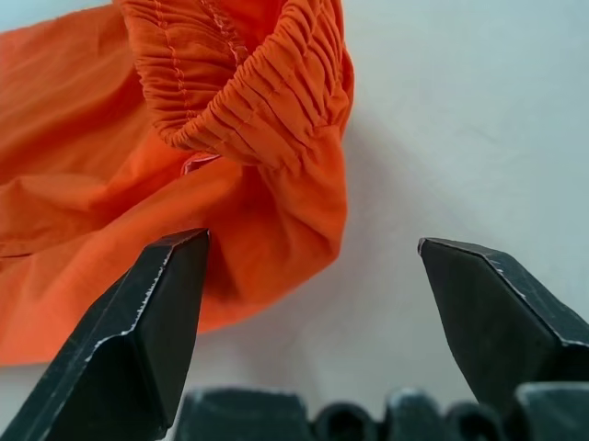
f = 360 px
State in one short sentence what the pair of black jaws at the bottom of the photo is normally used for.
They are used for gripping and picking up objects.

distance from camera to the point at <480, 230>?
13.9 cm.

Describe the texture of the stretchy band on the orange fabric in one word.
Gathered

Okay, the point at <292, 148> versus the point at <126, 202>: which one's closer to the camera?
The point at <292, 148>.

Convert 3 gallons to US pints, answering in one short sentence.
Three US gallons equal 24 US pints.

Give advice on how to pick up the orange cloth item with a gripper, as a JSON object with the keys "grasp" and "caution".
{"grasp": "Pinch a raised fold of the fabric and close the jaws fully before lifting", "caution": "Lift slowly so the soft fabric doesn't slip or snag"}

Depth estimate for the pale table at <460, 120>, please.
17.1 cm.

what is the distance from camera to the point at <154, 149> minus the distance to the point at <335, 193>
3.7 cm.

